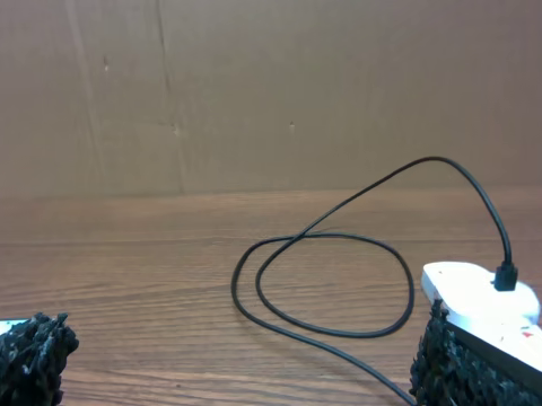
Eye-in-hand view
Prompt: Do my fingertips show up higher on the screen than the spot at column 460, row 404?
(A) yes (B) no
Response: (A) yes

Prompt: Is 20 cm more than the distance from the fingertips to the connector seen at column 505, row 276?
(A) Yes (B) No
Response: (B) No

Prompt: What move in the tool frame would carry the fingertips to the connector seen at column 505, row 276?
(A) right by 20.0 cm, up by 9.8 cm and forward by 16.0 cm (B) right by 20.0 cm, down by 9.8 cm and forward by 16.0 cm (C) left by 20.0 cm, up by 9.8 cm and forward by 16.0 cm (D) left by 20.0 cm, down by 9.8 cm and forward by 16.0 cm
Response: (B) right by 20.0 cm, down by 9.8 cm and forward by 16.0 cm

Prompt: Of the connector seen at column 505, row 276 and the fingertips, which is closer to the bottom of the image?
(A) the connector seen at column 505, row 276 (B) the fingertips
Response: (B) the fingertips

